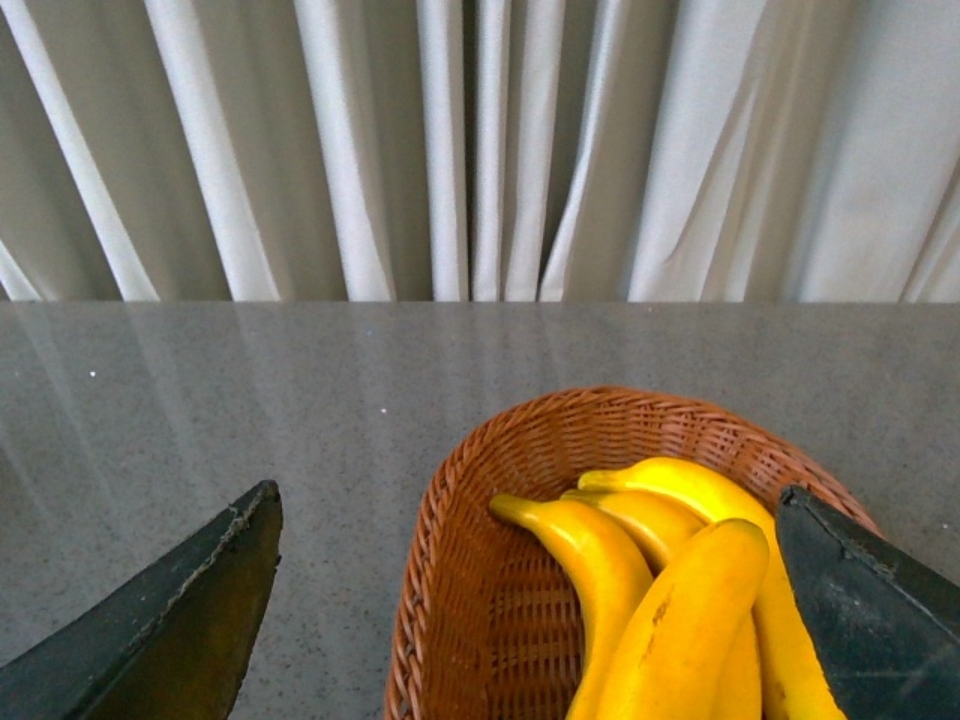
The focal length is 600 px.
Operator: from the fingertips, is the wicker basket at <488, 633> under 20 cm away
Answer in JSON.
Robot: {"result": false}
